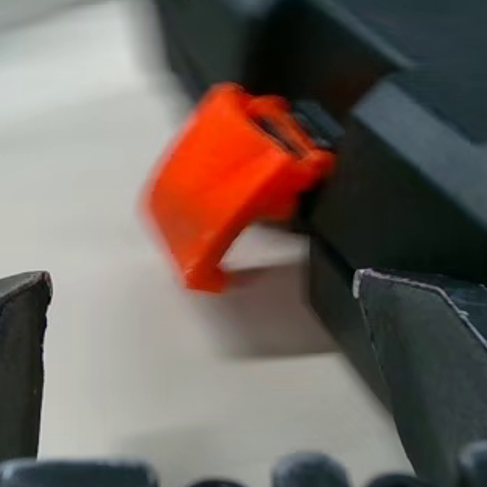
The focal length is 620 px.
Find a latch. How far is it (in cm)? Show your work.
Location: (234, 193)
Edge pixels: (163, 243), (292, 112)
Size in pixels = √((292 - 163)² + (243 - 112)²) = 184 px
True size ≈ 3.6 cm
Distance = focal length · true size / size in pixels = 620 · 3.6 / 184 = 12.1 cm
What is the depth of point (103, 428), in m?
0.119
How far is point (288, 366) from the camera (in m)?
0.122
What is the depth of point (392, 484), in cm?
6.0
